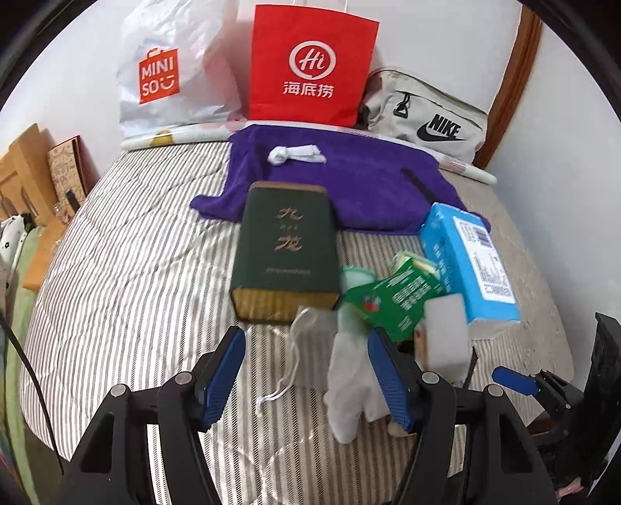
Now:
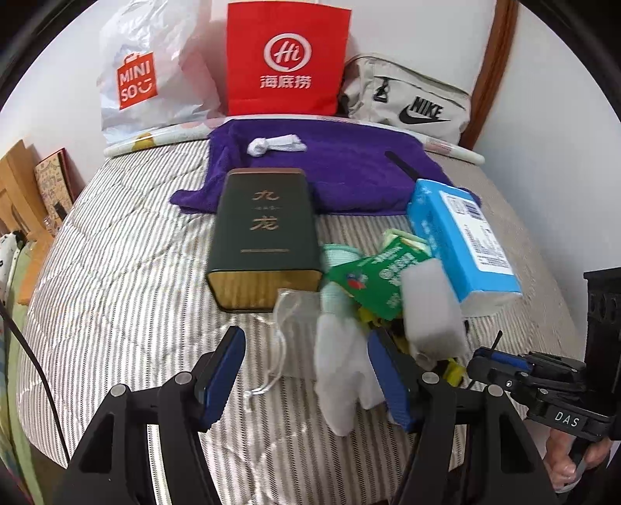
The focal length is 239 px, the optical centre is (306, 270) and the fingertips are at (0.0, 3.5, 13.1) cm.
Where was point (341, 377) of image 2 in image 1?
[349, 390]
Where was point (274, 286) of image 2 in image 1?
[292, 300]
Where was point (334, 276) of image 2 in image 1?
[350, 297]
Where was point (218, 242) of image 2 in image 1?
[242, 258]
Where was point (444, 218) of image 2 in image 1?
[455, 245]
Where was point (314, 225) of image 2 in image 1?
[335, 248]
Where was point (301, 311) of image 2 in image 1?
[316, 327]
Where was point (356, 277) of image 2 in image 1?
[371, 300]
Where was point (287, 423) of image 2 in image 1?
[296, 429]
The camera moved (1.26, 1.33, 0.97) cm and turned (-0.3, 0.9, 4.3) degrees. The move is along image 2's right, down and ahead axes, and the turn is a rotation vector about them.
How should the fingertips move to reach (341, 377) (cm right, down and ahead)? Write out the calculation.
Match in image 1: (349, 390)
Lens distortion: too large to triangulate
Depth ≈ 13.9 cm
Right of the camera ≈ 2.2 cm
Down from the camera ≈ 6.8 cm
Offset = (right, down, depth) − fingertips = (2.2, 6.8, 13.9) − (0.0, 3.5, 13.1) = (2.2, 3.3, 0.8) cm
Is that point where the fingertips would close? no
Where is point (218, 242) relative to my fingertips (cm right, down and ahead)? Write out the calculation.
Match in image 1: (242, 258)
Lens distortion: too large to triangulate
Depth ≈ 15.5 cm
Right of the camera ≈ -6.0 cm
Down from the camera ≈ -1.9 cm
Offset = (right, down, depth) − fingertips = (-6.0, -1.9, 15.5) − (0.0, 3.5, 13.1) = (-6.0, -5.4, 2.4) cm
Is that point where the fingertips would close? no
